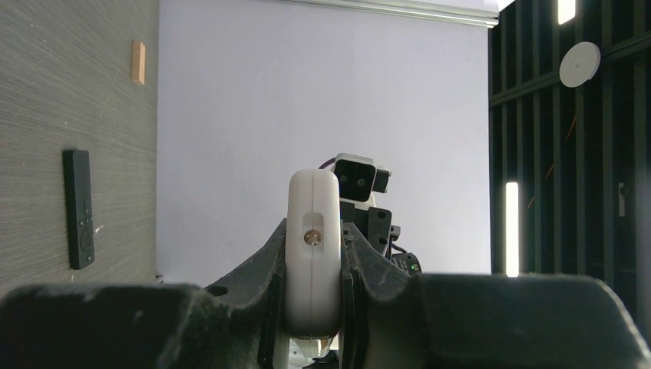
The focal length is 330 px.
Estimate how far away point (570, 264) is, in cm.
204.3
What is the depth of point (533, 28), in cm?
228.5
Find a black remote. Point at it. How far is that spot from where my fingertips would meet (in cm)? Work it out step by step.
Where the fingertips would meet: pixel (318, 226), depth ≈ 14.9 cm
Black remote: pixel (75, 157), depth ≈ 40.3 cm
Forward = object depth - fingertip depth = 40.3 - 14.9 = 25.4 cm
Right of the fingertips ≈ -30.4 cm
Down from the fingertips ≈ -5.3 cm
Total distance = sqrt(forward^2 + right^2 + down^2) = sqrt(25.4^2 + (-30.4)^2 + (-5.3)^2) = 40.0 cm
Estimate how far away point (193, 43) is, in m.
0.820
